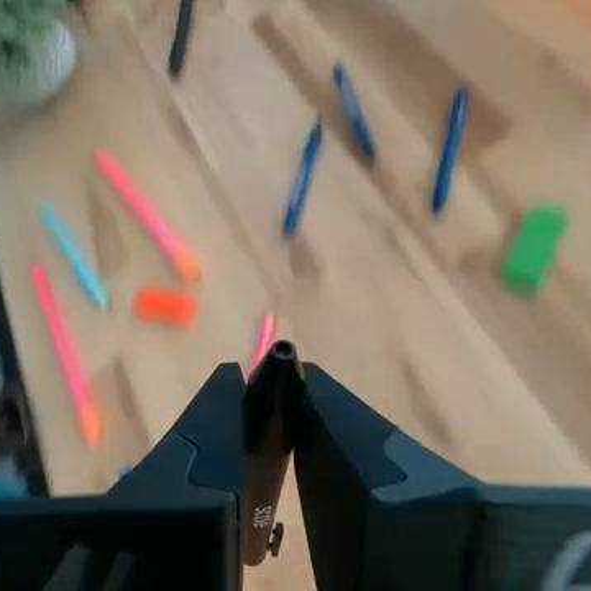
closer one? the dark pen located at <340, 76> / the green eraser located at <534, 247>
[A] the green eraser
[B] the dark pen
A
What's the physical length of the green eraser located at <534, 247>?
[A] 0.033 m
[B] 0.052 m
B
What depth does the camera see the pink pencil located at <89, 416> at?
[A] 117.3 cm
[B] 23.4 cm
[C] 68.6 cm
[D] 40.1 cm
D
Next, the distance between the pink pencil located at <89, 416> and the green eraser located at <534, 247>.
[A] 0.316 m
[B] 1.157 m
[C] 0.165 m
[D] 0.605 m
A
